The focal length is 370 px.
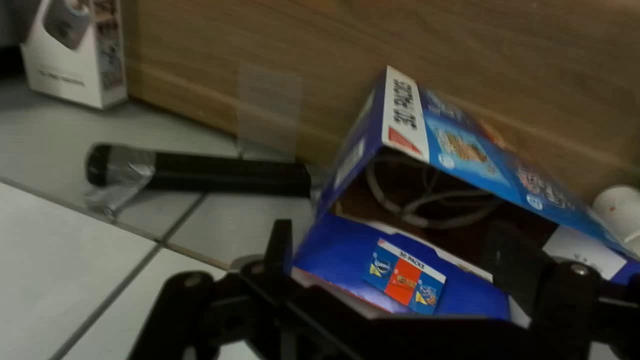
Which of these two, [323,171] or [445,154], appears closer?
[445,154]

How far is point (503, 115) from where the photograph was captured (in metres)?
0.48

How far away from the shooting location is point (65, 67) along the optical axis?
0.49m

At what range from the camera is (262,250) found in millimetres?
424

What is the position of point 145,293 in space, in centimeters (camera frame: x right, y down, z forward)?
(-16.0, 10.1, 33.4)

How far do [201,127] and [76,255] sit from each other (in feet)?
0.97

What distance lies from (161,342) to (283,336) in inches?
1.18

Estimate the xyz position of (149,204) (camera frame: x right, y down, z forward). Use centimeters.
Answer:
(-20.1, 2.7, 42.9)

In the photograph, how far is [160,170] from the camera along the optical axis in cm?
43.8

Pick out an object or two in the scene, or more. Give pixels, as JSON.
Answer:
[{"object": "strings", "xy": [420, 221]}]

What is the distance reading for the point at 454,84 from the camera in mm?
477

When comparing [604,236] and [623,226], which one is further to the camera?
[623,226]

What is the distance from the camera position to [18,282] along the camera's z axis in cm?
30.6

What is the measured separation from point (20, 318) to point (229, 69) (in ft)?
1.23

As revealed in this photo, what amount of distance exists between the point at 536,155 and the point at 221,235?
425 mm

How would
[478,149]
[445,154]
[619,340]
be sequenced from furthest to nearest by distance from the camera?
1. [478,149]
2. [445,154]
3. [619,340]

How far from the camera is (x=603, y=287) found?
0.11 meters

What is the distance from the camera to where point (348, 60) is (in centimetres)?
48.9
